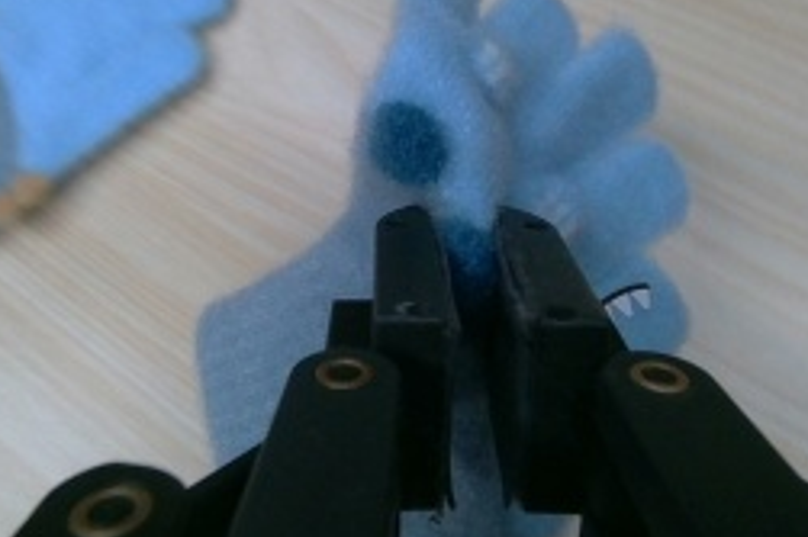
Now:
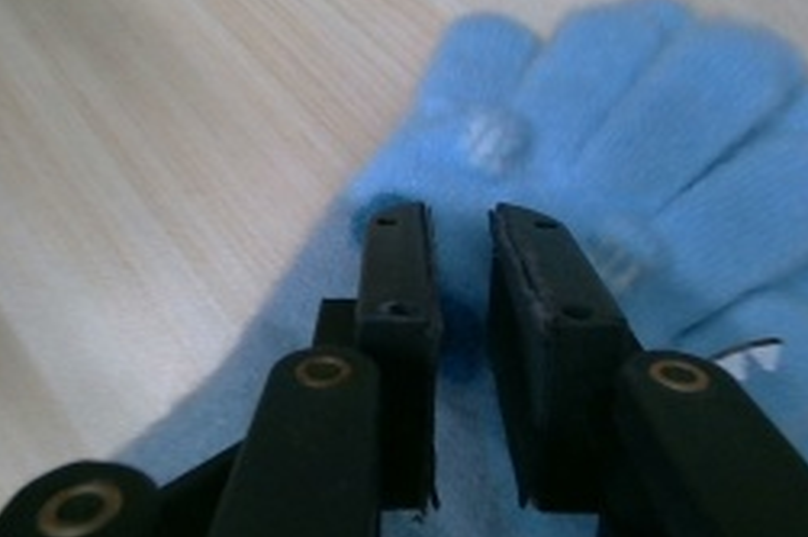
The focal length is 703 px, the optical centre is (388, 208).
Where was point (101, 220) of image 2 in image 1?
out of view
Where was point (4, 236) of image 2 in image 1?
out of view
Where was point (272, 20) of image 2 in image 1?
out of view
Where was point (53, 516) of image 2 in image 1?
on the gripper
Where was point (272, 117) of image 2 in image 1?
out of view
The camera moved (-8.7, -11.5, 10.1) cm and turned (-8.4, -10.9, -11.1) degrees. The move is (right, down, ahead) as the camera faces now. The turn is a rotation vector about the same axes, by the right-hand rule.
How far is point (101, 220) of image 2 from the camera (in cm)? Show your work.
In image 1: out of view, so can't triangulate
Depth by eye ~ 15.9 cm
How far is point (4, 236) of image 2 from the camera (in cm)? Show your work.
In image 1: out of view, so can't triangulate
Depth by eye ~ 16.4 cm
